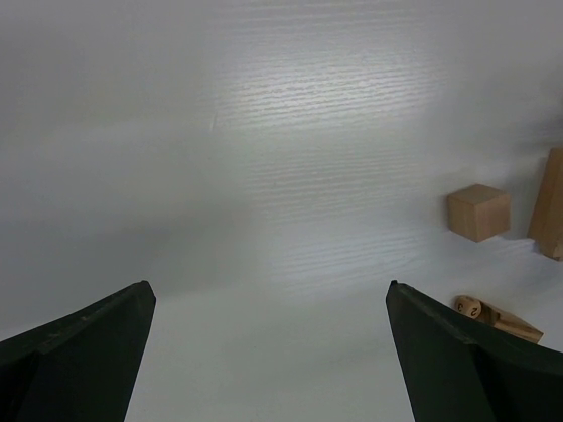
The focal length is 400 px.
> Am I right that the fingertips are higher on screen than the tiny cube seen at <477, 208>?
no
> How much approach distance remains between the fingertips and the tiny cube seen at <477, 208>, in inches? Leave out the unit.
4.3
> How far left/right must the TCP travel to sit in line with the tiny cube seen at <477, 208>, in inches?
5.5 to the right
